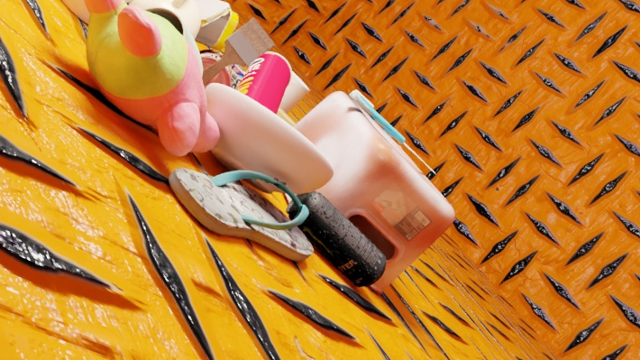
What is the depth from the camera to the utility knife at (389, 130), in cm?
116.3
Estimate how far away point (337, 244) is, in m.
0.990
